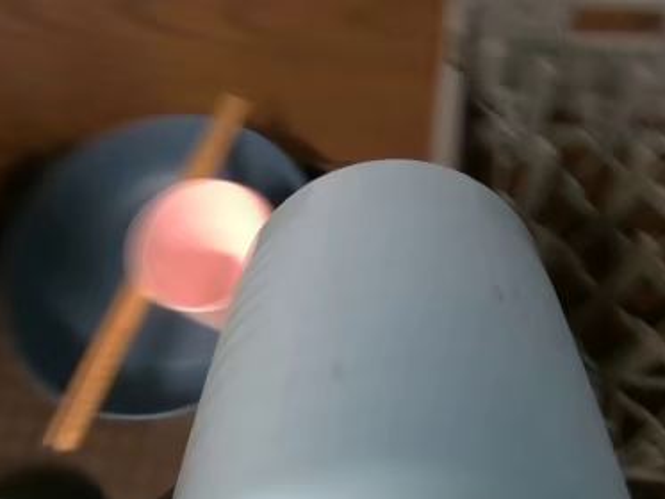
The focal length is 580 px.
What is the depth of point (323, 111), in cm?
43.7
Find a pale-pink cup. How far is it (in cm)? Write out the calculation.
Location: (193, 232)
Edge pixels: (164, 305), (217, 180)
Size in the image = sqrt((217 - 164)^2 + (305 - 180)^2) = 136 px
Real size: about 7.6 cm
Distance from the camera = focal length * real size / size in the image = 580 * 7.6 / 136 = 32.4 cm
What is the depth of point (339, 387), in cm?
7.0
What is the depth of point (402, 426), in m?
0.07
